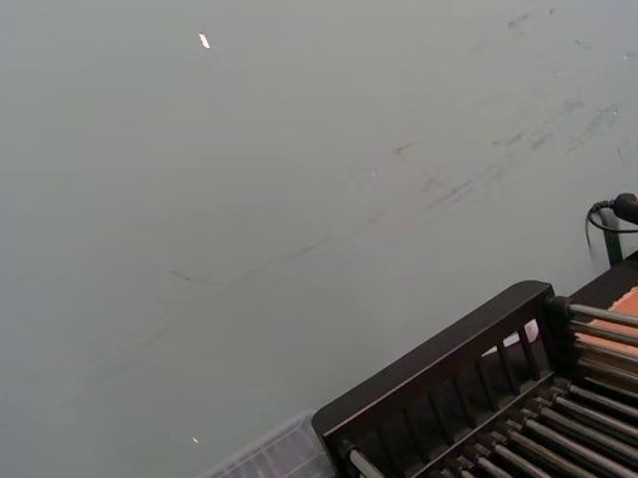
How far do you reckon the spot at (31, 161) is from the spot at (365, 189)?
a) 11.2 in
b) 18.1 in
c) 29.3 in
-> a)
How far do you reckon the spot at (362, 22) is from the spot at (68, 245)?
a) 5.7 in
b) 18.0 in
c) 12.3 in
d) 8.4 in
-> c)
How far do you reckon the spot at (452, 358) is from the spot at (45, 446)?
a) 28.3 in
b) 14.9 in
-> b)
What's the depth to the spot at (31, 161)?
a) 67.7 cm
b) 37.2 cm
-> b)
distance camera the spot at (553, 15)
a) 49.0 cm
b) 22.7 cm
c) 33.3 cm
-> a)
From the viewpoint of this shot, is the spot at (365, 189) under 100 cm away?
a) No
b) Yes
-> b)
